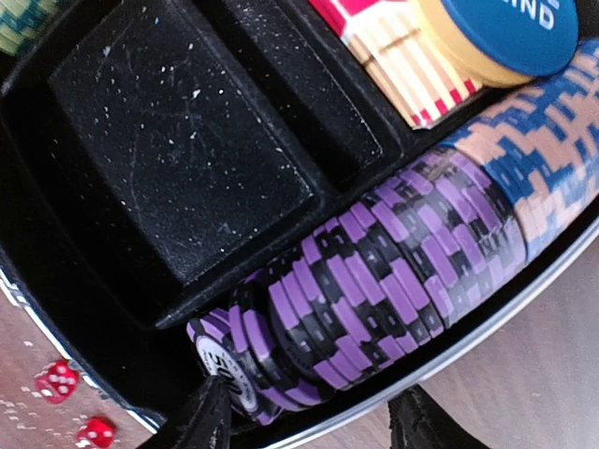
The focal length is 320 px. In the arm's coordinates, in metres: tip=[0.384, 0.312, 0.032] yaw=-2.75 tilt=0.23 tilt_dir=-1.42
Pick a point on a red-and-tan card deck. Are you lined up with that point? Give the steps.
Red-and-tan card deck: pixel (402, 61)
Where the gripper would land: (309, 392)
Gap right in the image ≈ 0.023 m
Gap up in the image ≈ 0.095 m
Image right, in the arm's axes = (cos(yaw), sin(yaw)) = (cos(-2.75), sin(-2.75)) = (-0.924, -0.382)
Image up, in the arm's axes = (-sin(yaw), cos(yaw)) = (0.382, -0.924)
Move = gap right × image right + gap up × image up = 0.023 × (-0.924, -0.382) + 0.095 × (0.382, -0.924) = (0.015, -0.097) m
New position = tip + move = (0.384, 0.312) + (0.015, -0.097) = (0.399, 0.215) m
Length of the move = √(0.015² + (-0.097)²) = 0.098 m
Lined up (within 0.02 m)? 0.098 ≥ 0.02, so no
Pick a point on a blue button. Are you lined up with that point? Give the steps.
Blue button: pixel (505, 26)
Where the gripper would land: (309, 392)
Gap right in the image ≈ 0.049 m
Gap up in the image ≈ 0.105 m
Image right, in the arm's axes = (cos(yaw), sin(yaw)) = (cos(-2.75), sin(-2.75)) = (-0.924, -0.382)
Image up, in the arm's axes = (-sin(yaw), cos(yaw)) = (0.382, -0.924)
Move = gap right × image right + gap up × image up = 0.049 × (-0.924, -0.382) + 0.105 × (0.382, -0.924) = (-0.005, -0.116) m
New position = tip + move = (0.384, 0.312) + (-0.005, -0.116) = (0.379, 0.196) m
Length of the move = √((-0.005)² + (-0.116)²) = 0.116 m
Lined up (within 0.02 m)? 0.116 ≥ 0.02, so no
